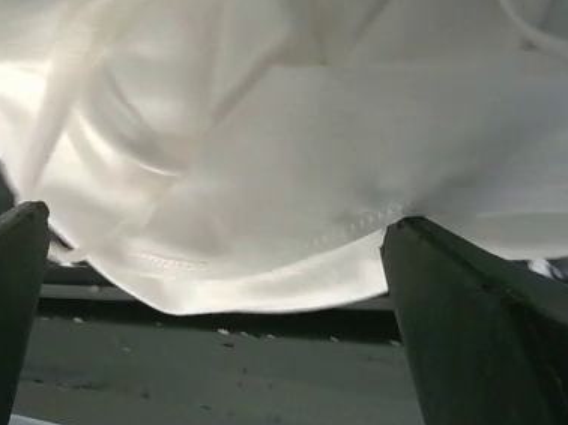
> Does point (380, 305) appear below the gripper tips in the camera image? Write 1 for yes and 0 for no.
1
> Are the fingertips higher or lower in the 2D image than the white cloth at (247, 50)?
lower
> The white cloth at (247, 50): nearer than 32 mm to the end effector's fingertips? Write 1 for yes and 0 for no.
0
